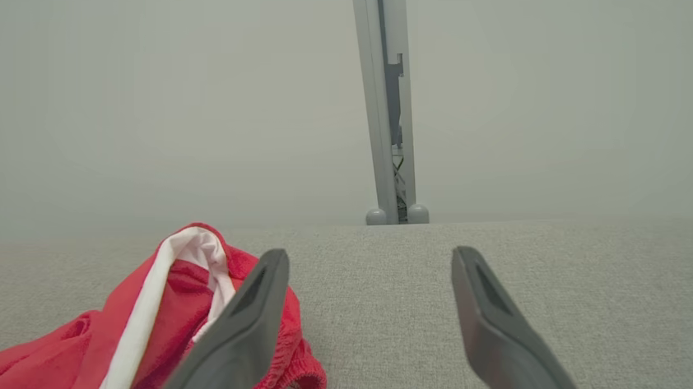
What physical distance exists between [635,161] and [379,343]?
2.001 feet

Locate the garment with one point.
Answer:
(86,381)

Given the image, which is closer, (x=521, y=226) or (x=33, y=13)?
(x=521, y=226)

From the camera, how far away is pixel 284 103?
698 mm

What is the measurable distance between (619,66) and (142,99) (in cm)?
77.4

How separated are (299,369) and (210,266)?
9.3 centimetres

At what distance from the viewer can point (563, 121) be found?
643mm

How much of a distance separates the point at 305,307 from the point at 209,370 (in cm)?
25.9

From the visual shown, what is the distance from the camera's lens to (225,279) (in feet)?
0.859

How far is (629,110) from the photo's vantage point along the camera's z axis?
61.9 cm

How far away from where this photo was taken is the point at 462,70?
641 mm

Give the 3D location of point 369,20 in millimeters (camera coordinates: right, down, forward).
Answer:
(36, -265, 636)

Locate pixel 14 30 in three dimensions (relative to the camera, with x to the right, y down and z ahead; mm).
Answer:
(-559, -275, 707)

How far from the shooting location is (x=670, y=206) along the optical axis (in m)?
0.665

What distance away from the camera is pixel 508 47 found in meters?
0.616

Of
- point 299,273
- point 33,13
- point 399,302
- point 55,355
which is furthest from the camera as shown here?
point 33,13

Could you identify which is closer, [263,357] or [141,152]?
[263,357]

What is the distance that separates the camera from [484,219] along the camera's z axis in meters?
0.729
